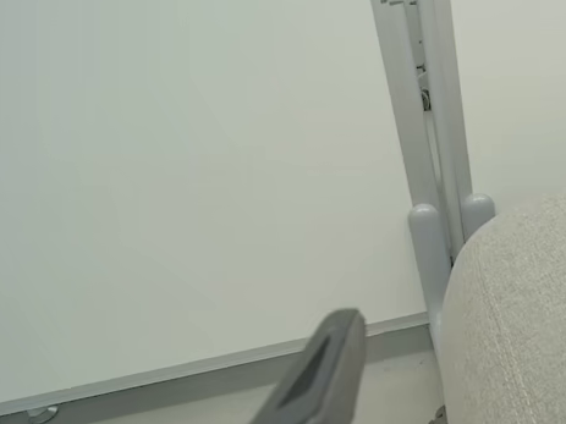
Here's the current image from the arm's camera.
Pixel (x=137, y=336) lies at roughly 84 cm from the camera.
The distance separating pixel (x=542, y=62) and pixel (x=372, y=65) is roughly 19 cm.
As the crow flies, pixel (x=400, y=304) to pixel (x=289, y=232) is 18 cm.
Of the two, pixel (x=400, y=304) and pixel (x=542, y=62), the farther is pixel (x=400, y=304).
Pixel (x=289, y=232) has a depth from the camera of 76 cm.
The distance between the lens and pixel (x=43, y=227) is 78 cm.
